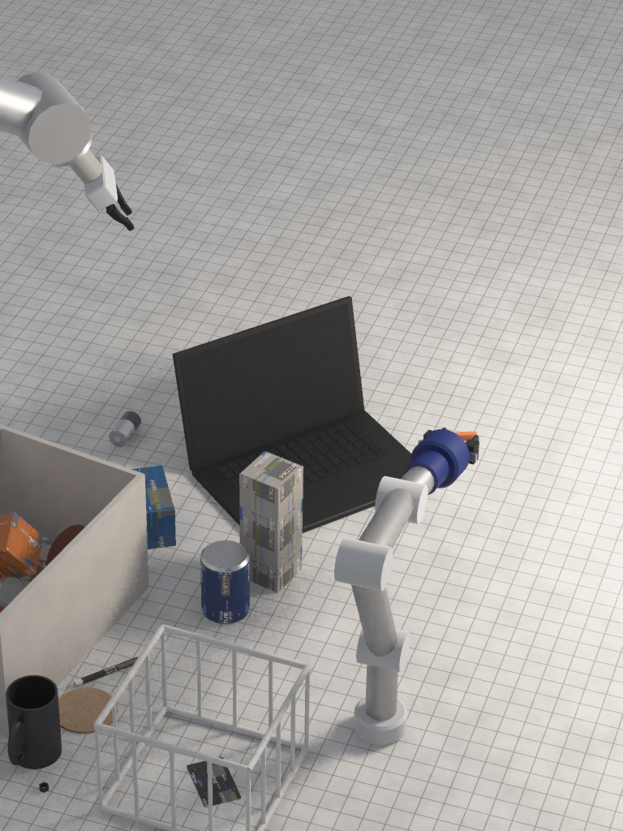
point [469, 381] distance from lens: 4.0 m.
proximity winner the laptop @ [287, 412] vs the mug @ [33, 722]: The mug.
point-to-point distance the laptop @ [287, 412]–point [469, 381]: 0.4 m.
camera depth of the coaster @ [83, 709]: 3.3 m.
